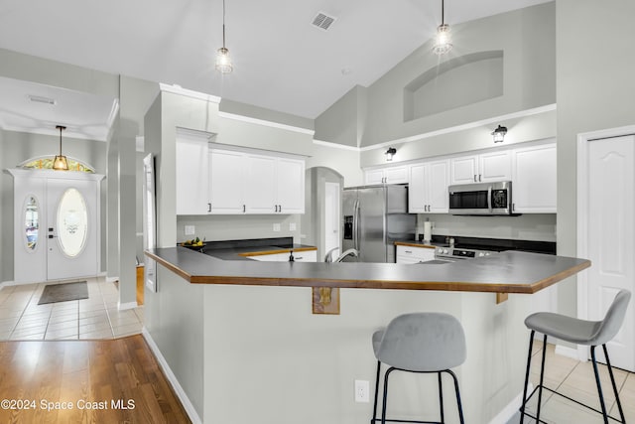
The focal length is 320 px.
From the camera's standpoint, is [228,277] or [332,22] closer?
[228,277]

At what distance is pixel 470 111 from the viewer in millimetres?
4383

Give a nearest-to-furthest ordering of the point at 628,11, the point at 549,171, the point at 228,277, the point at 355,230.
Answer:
the point at 228,277
the point at 628,11
the point at 549,171
the point at 355,230

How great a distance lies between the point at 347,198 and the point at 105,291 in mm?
4441

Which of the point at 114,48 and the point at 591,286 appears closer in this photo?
the point at 591,286

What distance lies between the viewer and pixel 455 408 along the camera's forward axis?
1.73m

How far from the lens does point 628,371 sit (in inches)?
108

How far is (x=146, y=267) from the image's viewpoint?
3266mm

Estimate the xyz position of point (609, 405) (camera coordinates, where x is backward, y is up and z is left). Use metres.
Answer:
(-2.26, -1.37, -2.07)

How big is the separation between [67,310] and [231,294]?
4.01m

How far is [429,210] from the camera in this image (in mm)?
4785

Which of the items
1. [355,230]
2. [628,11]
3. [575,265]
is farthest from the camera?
[355,230]

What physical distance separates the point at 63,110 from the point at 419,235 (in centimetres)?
588

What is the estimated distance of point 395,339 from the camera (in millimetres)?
1418

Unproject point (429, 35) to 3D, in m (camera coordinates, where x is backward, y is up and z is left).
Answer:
(-4.74, 2.62, -1.66)

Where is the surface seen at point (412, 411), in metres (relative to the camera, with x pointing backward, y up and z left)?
(-1.77, -1.11, -0.53)

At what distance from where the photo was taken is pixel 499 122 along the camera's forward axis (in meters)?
4.02

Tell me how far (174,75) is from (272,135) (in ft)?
5.23

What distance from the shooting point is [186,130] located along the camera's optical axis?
330cm

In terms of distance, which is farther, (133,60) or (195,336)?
(133,60)

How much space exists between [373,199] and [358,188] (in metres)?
0.36

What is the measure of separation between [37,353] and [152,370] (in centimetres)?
132

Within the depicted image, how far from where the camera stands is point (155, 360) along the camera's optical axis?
9.58ft
